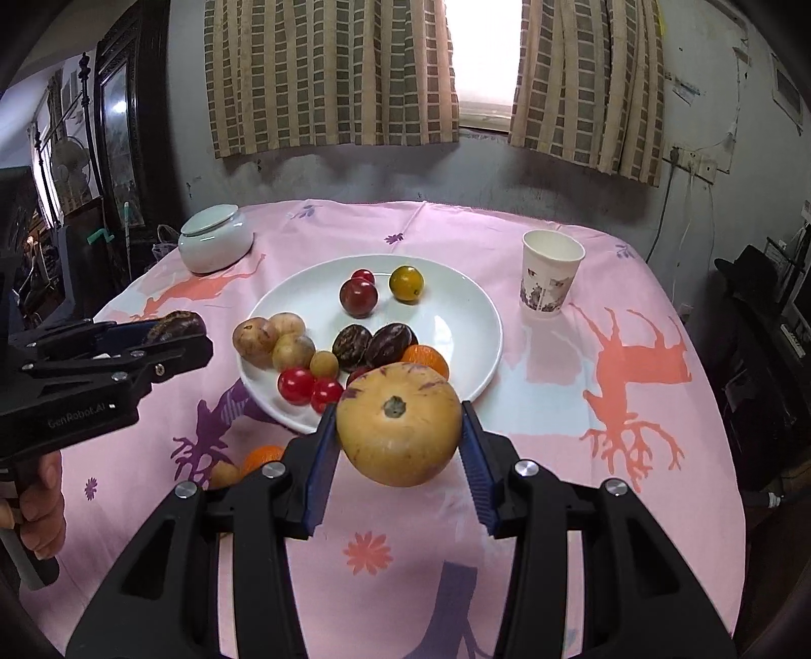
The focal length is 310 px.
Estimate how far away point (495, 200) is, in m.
0.92
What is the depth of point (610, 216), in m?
0.81
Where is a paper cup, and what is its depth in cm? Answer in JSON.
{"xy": [545, 298], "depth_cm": 31.5}
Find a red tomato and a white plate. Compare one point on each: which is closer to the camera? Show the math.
Red tomato: at (297, 383), depth ≈ 24.0 cm
White plate: at (454, 317), depth ≈ 33.0 cm
Compare the depths: 24.0 < 33.0
Closer: red tomato
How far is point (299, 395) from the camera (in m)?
0.24
